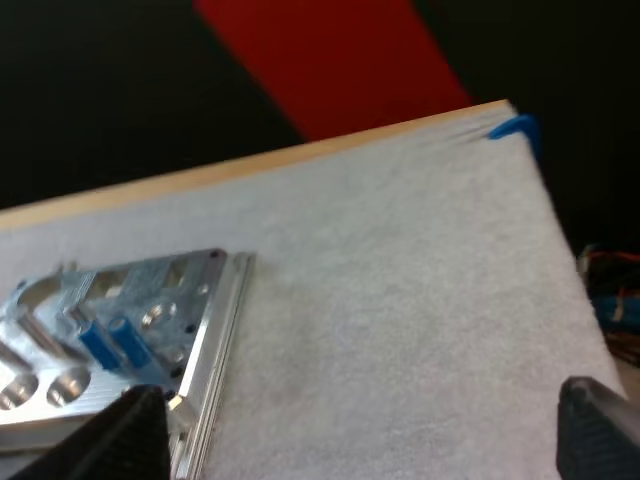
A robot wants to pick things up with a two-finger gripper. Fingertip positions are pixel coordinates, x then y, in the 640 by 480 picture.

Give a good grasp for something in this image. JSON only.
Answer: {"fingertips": [[130, 366], [137, 326]]}

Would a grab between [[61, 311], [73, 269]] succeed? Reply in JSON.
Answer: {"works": false, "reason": "misses"}

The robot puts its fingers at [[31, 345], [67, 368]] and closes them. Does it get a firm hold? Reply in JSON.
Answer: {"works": false, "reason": "finger_hits_object"}

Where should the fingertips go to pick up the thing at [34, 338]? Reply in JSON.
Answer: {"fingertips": [[33, 349], [44, 318]]}

